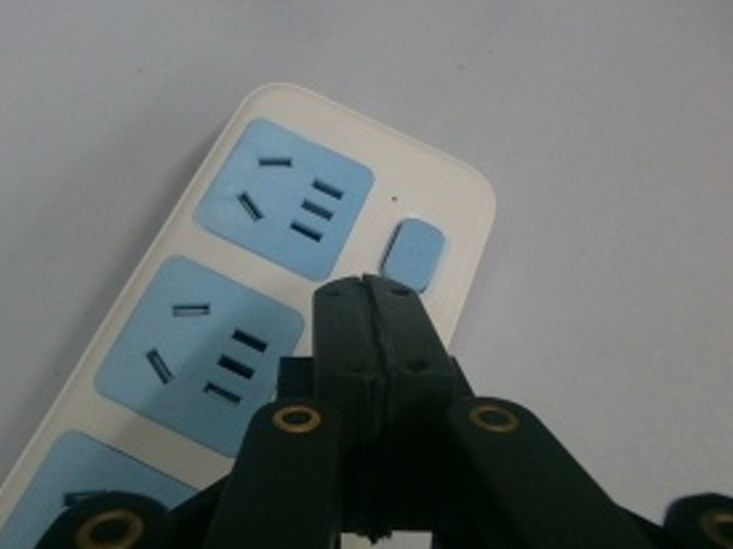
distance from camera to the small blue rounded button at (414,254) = 0.14 metres
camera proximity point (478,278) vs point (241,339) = point (241,339)
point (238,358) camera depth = 0.12 metres
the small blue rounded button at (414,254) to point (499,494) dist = 0.08 metres
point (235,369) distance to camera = 0.12 metres
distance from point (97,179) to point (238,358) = 0.08 metres
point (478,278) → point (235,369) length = 0.08 metres
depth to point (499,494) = 0.06 metres
